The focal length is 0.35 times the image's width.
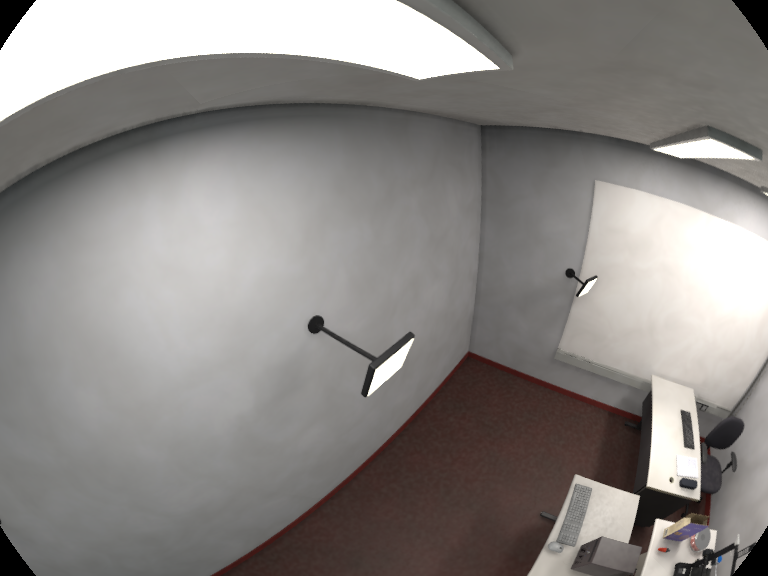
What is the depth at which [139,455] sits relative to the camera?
691 millimetres

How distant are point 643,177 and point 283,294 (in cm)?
271.3

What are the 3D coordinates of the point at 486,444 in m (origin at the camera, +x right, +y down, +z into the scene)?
(1.025, 1.564, 2.279)

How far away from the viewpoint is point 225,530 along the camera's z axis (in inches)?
43.07

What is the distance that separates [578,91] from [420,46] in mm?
702

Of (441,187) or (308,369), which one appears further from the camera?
(441,187)

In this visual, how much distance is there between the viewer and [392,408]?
2.26 meters

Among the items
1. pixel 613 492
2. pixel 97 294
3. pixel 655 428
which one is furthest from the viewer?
pixel 655 428

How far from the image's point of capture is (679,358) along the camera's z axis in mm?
1469

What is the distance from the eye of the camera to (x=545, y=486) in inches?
67.71

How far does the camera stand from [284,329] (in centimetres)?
121.3

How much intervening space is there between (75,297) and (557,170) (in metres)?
3.07

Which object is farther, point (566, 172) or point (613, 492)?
point (566, 172)

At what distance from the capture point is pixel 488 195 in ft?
8.01

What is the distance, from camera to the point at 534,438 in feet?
7.27

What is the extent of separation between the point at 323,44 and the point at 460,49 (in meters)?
0.27

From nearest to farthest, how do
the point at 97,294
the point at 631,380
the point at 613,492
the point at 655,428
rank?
1. the point at 97,294
2. the point at 613,492
3. the point at 655,428
4. the point at 631,380

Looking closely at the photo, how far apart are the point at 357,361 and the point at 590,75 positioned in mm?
1814

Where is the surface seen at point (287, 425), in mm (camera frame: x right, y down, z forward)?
(-555, 791, 1363)

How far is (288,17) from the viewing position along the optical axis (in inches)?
8.68

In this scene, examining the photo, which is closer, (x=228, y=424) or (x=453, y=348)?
(x=228, y=424)

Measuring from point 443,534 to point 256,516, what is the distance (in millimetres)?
1462

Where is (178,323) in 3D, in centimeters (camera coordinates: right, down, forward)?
(-77.1, 13.3, 81.4)
